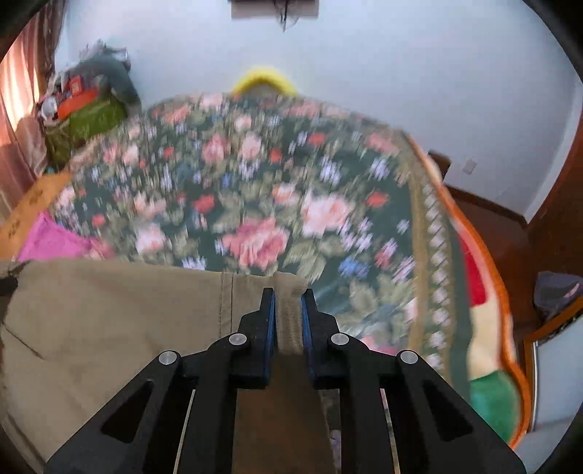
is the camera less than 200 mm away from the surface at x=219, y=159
No.
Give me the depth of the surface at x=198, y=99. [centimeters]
43.2 cm.
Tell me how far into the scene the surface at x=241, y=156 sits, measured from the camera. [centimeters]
34.5 cm.
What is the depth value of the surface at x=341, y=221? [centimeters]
23.7 cm.
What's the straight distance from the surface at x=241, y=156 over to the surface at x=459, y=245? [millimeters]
335 mm.
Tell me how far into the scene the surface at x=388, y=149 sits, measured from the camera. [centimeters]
27.8 cm.
